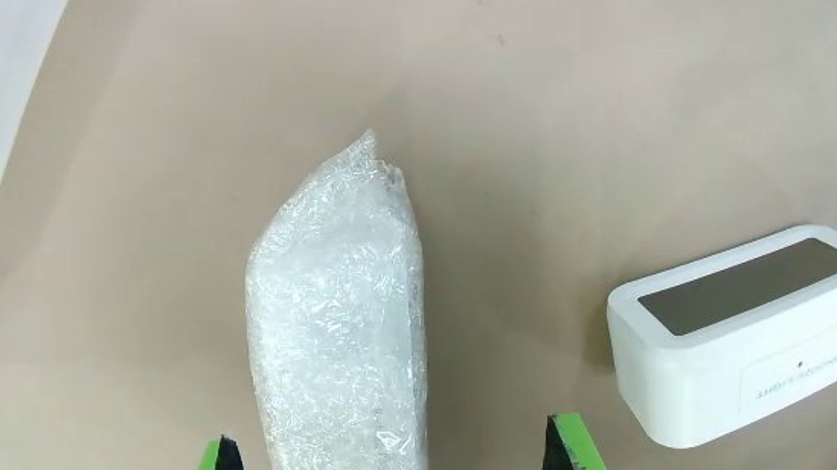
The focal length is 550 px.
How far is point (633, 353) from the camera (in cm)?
20.0
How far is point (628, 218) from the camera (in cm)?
22.7
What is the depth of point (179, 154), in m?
0.23
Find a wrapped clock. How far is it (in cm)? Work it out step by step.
Pixel: (337, 370)
Opposite edges: (253, 378), (426, 367)
Size in pixels = sqrt((426 - 253)**2 + (378 - 367)**2) = 173 px
Actual size ~ 5.8 cm
Depth = focal length * actual size / size in pixels = 550 * 5.8 / 173 = 18.4 cm
